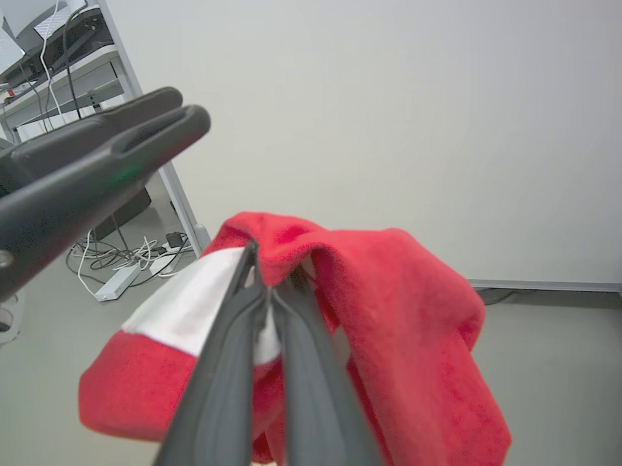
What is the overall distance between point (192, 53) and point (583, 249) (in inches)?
33.77

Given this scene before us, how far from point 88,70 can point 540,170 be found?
1.19 metres

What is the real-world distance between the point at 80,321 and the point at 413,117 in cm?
123.2

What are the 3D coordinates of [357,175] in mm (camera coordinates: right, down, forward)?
(95, -120, 682)

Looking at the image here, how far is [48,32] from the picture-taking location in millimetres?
935

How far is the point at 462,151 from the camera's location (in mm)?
595

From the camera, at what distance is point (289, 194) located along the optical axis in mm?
761

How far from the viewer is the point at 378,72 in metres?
0.57

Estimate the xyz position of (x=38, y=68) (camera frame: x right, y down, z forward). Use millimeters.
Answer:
(-937, -570, 955)

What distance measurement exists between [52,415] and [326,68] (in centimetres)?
103.5

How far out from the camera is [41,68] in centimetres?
94.8

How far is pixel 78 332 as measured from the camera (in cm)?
98.3

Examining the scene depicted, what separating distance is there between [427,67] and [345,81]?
0.14 m

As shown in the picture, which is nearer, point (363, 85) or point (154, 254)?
point (363, 85)

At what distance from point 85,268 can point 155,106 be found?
66.44 inches

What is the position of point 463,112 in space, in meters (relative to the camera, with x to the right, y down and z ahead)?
(0.256, -0.203, 0.563)

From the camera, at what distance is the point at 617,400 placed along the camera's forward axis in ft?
1.74

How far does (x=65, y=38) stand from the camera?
0.82 m

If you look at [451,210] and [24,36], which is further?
[24,36]

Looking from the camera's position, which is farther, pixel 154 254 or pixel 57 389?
pixel 154 254

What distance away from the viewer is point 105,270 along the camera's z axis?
1351 mm

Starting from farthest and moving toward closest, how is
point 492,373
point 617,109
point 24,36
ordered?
1. point 24,36
2. point 492,373
3. point 617,109

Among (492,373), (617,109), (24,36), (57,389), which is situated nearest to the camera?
(617,109)
